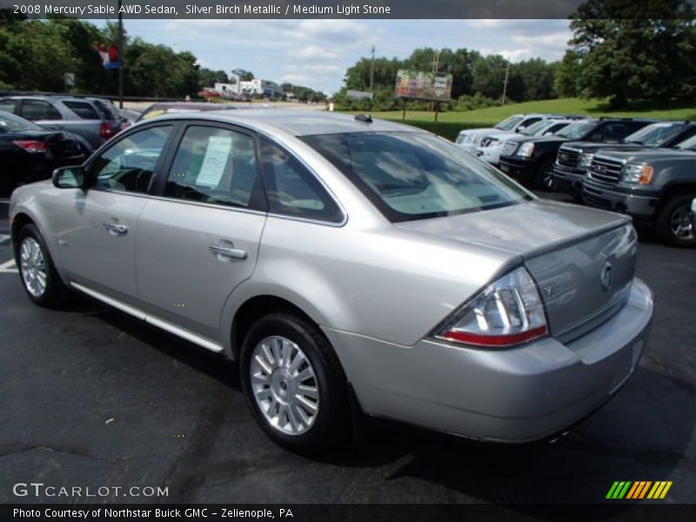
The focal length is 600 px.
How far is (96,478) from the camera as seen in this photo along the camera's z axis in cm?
270

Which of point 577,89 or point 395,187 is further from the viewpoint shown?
point 577,89

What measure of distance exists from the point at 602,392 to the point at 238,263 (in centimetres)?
177

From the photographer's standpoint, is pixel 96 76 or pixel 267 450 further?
pixel 96 76

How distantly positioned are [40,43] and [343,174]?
5143 centimetres

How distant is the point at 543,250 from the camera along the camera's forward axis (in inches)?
94.7

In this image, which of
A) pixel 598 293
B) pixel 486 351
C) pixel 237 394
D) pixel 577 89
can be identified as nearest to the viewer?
pixel 486 351

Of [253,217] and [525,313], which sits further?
[253,217]

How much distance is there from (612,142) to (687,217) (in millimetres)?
4273

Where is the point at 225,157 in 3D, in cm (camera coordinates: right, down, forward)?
(-68, -58, 333)

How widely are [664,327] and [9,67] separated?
48278 millimetres

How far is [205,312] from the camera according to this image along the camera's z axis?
3227 millimetres

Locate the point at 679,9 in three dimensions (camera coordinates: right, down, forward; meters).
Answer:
(33.94, -25.75, 60.94)

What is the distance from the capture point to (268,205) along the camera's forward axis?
299 cm

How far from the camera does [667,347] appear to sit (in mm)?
4426

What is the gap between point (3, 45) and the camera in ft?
142

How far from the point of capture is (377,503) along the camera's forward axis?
2568 millimetres

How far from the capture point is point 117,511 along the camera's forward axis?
2.50 meters

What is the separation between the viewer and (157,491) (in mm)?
2625

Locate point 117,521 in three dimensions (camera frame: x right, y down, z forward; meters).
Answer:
(-0.94, 1.07, 2.45)

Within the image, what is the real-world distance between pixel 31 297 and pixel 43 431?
225cm

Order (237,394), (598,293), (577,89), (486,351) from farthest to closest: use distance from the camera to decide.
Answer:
(577,89) → (237,394) → (598,293) → (486,351)

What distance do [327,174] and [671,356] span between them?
3007 mm
